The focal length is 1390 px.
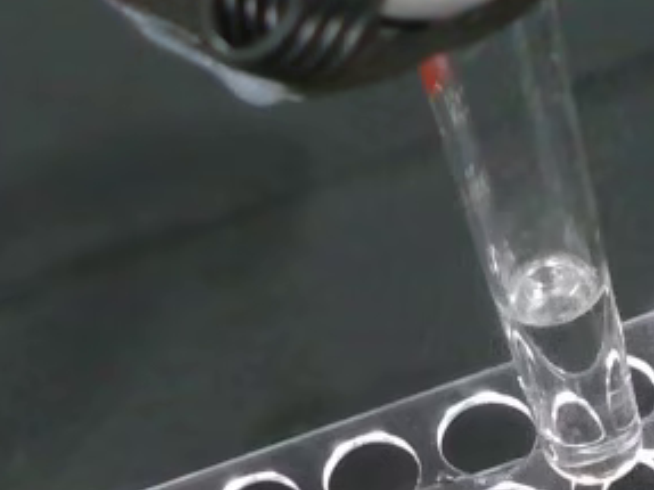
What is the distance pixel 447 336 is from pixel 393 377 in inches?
0.77

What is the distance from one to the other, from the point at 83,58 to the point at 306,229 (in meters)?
0.136

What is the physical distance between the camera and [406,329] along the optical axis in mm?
393

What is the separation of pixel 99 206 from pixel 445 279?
0.408ft

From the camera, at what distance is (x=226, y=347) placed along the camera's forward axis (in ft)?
1.324

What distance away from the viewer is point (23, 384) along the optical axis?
0.412 metres

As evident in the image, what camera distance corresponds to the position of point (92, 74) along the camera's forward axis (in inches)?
19.93

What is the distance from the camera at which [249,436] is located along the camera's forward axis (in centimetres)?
38.1

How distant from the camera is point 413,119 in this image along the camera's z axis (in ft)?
1.476

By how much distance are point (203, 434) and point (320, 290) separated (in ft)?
0.187

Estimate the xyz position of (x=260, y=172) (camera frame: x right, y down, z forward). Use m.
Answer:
(-0.021, -0.024, 0.450)

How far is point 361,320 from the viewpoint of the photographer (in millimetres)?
399

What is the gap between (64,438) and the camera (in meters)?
0.394

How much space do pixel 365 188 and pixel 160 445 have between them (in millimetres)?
106

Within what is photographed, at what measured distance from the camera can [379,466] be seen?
356 mm

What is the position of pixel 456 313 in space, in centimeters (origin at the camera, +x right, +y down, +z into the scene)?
(3.6, 1.9, 39.3)

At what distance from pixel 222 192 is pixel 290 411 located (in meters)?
0.093

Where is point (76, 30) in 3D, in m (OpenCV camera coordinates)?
(-0.095, -0.081, 0.526)
